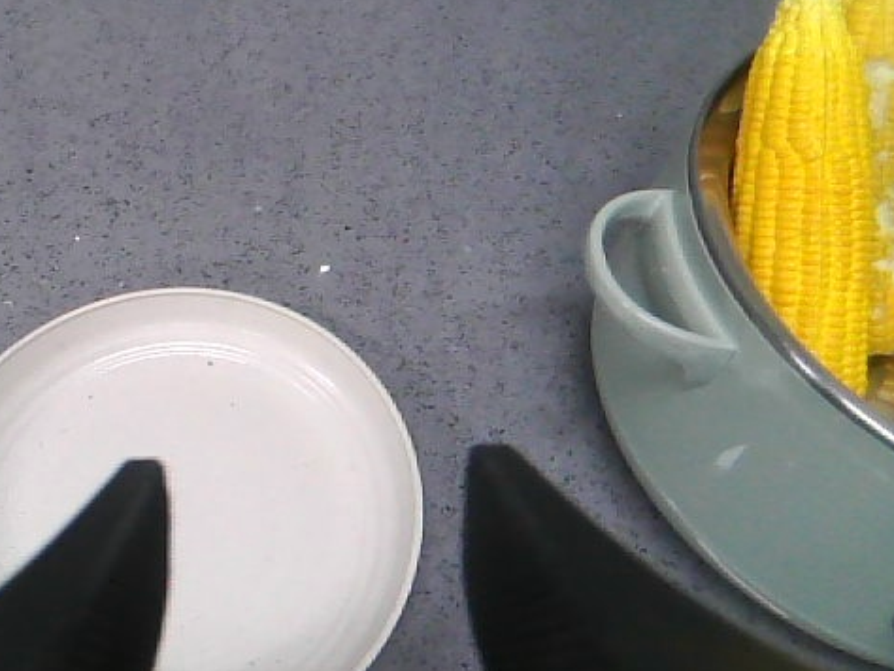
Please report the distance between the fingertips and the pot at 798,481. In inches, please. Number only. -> 9.6
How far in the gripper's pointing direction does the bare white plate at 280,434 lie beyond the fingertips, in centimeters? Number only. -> 24.8
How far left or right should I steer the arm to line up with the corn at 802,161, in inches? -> 6.9 to the right
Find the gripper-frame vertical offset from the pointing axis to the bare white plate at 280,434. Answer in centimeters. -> 13.7 down
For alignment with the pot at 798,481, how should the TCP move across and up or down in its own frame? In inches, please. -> 6.2 to the right, then 3.9 down
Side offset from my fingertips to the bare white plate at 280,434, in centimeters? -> 1.1 to the left
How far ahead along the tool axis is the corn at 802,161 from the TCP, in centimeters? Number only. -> 22.1
